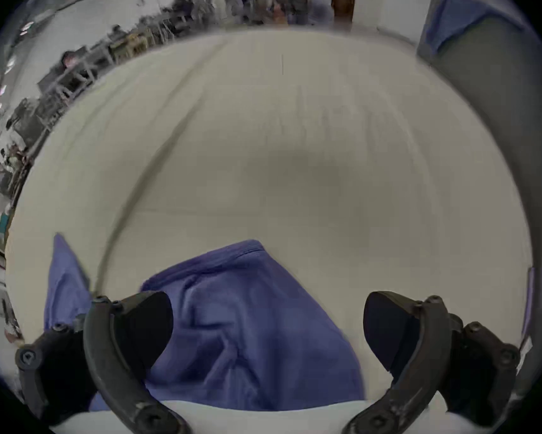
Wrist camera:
Q: Where along the depth axis is point (378, 149), counting from the camera?
A: approximately 221 millimeters
Q: what is distance of point (249, 134) to the camera
A: approximately 233 millimeters
Q: Checking: how far is point (256, 179) from my camera right now?
A: approximately 215 millimeters
Q: Determine whether point (156, 124) is located at a distance greater than 600 millimeters from the camera. Return a boolean.
A: false
Q: How far off is point (256, 179) from point (156, 124)?
A: approximately 213 millimeters
Q: Give the depth of point (240, 112) relative to the camera.
A: approximately 242 millimeters
